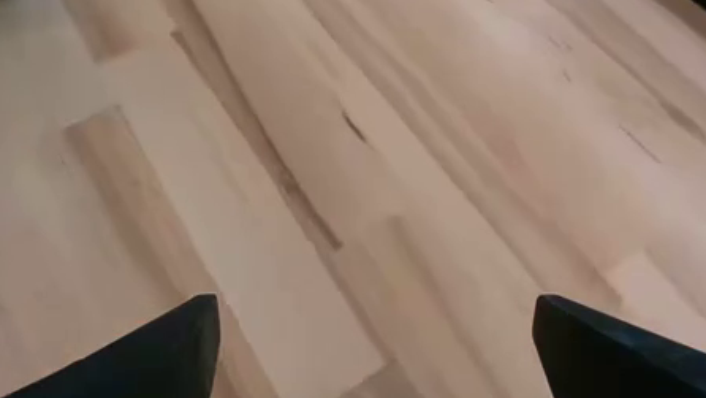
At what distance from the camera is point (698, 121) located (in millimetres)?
256

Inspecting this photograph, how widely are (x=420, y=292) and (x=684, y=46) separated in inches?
7.89

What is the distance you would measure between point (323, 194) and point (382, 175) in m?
0.029

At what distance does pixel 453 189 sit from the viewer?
0.235m

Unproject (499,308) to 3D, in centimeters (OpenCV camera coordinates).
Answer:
(6.0, 4.5, 21.0)

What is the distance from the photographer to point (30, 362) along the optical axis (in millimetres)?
195

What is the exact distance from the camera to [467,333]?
20.4 cm

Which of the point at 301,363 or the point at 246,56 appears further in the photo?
the point at 246,56

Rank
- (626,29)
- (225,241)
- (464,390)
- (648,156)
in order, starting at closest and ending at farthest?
1. (464,390)
2. (225,241)
3. (648,156)
4. (626,29)

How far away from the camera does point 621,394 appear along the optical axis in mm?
80

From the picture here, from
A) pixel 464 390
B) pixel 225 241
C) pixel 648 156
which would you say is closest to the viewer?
pixel 464 390

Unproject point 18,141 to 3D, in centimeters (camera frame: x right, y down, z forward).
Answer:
(-16.2, -2.8, 24.4)

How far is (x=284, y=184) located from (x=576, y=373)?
0.165m

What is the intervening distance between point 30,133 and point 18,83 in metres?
0.035

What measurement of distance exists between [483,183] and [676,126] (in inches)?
4.06

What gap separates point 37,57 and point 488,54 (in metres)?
0.237

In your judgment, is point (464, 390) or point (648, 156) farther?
point (648, 156)

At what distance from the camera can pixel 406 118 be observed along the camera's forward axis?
253 mm

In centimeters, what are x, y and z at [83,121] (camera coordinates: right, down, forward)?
(-13.3, -3.8, 25.0)

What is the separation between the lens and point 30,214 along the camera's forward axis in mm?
225

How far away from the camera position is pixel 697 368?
7.1 centimetres

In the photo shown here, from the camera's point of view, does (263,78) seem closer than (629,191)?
No

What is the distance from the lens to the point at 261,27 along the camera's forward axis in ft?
0.916
